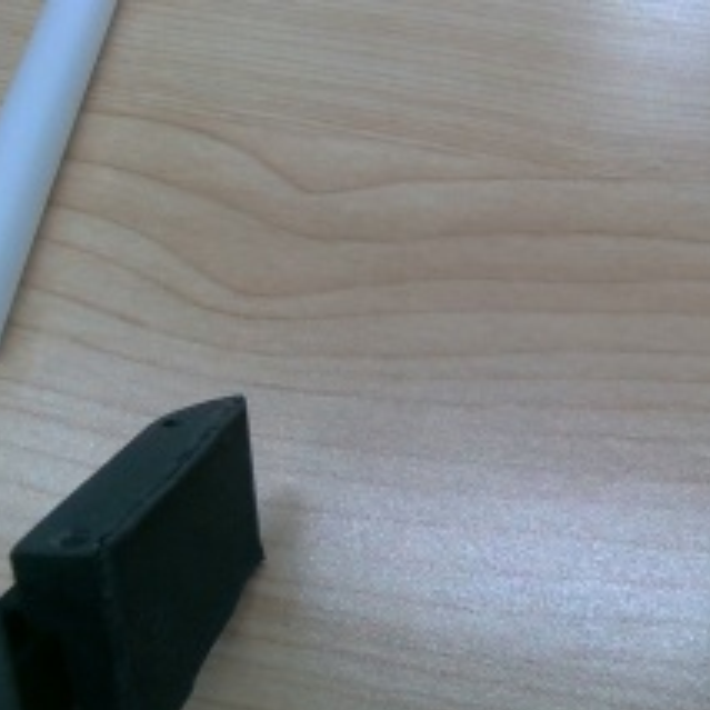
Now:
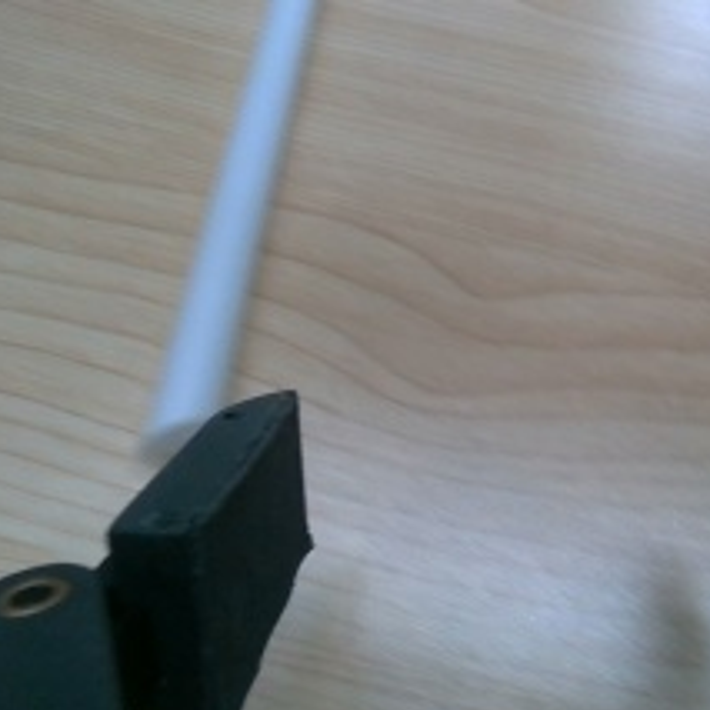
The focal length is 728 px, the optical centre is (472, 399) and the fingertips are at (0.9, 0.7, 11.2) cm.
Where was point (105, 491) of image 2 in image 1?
out of view
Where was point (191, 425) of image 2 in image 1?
out of view
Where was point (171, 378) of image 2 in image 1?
out of view
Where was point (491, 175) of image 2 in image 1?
[335, 65]
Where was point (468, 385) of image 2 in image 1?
[291, 285]
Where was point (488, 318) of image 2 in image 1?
[319, 214]
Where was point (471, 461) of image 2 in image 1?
[289, 367]
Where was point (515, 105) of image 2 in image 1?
out of view
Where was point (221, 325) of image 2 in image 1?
[3, 237]
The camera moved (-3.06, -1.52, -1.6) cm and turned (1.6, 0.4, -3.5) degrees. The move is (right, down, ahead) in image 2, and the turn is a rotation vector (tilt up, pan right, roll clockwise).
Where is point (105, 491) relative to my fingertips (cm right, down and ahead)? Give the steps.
Match in image 1: out of view, so can't triangulate
Depth by eye ≈ 12.9 cm
Right of the camera = (x - centre x) * depth / focal length = (105 - 472) * 12.9 / 728 = -6.5 cm
Down from the camera = (y - centre y) * depth / focal length = (491 - 399) * 12.9 / 728 = 1.6 cm
Offset = (right, down, depth) - fingertips = (-6.5, 1.6, 12.9) - (0.9, 0.7, 11.2) = (-7.4, 0.9, 1.7) cm
If I closed now, would that point be between the fingertips? no
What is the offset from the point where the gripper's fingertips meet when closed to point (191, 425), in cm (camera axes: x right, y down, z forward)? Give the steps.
Match in image 1: out of view, so can't triangulate
Depth by eye ≈ 12.8 cm
Right of the camera = (x - centre x) * depth / focal length = (191 - 472) * 12.8 / 728 = -4.9 cm
Down from the camera = (y - centre y) * depth / focal length = (425 - 399) * 12.8 / 728 = 0.5 cm
Offset = (right, down, depth) - fingertips = (-4.9, 0.5, 12.8) - (0.9, 0.7, 11.2) = (-5.8, -0.2, 1.6) cm
If I closed now, would that point be between the fingertips? no
